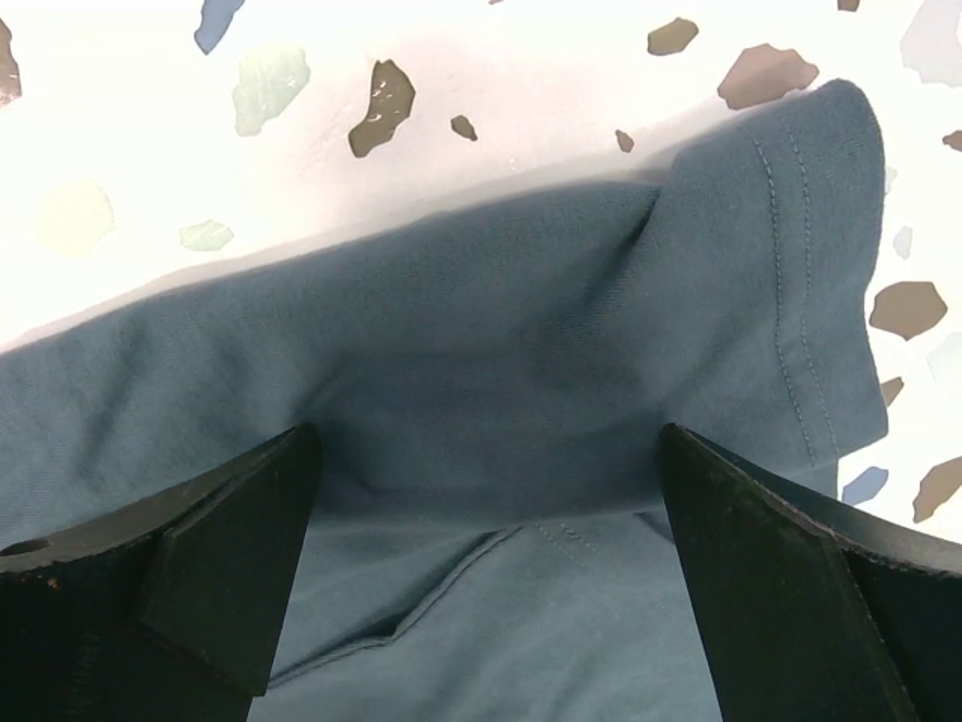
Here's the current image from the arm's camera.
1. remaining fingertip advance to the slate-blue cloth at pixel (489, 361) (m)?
0.008 m.
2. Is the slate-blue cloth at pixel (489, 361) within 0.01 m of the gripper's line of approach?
No.
